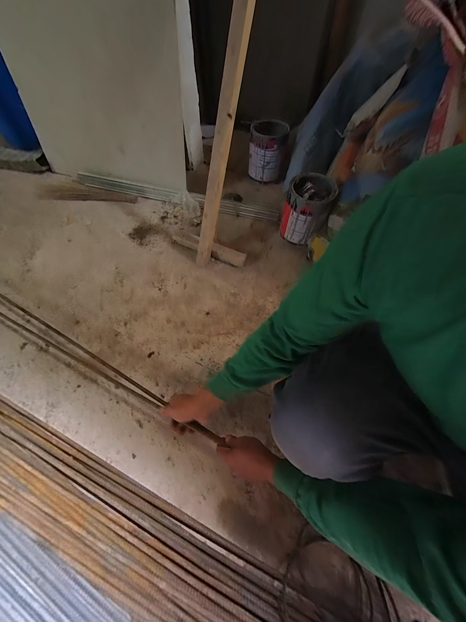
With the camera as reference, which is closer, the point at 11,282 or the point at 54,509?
the point at 54,509

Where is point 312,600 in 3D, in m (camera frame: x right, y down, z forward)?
(0.158, 0.572, 0.448)

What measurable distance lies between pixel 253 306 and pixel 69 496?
2.207 ft

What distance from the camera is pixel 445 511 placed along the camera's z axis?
272 mm

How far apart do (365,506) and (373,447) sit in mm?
96

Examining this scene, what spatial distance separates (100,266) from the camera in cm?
84.6

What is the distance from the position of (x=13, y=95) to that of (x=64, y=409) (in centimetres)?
148.4

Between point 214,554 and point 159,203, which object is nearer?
point 214,554

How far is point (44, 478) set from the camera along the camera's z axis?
52.0 centimetres

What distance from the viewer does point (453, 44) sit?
46.3 centimetres

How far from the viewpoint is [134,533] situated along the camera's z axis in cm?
48.1

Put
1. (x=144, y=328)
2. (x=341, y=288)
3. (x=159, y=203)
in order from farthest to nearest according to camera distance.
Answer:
(x=159, y=203) > (x=144, y=328) > (x=341, y=288)

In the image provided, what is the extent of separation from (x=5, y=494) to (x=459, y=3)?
1.63m

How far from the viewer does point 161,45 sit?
0.71m

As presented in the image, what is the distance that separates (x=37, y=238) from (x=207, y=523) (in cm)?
112.8

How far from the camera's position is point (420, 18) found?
527 millimetres

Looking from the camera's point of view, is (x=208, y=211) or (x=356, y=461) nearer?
(x=356, y=461)

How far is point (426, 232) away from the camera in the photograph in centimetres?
17.3

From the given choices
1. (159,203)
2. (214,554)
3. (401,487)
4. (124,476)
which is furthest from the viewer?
(159,203)

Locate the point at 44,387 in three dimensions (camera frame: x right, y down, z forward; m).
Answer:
(-0.535, 0.216, 0.642)

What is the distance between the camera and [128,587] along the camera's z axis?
0.43 meters

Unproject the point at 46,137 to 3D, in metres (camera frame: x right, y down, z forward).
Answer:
(-0.830, -0.772, 1.004)

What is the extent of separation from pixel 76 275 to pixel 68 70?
0.75 metres
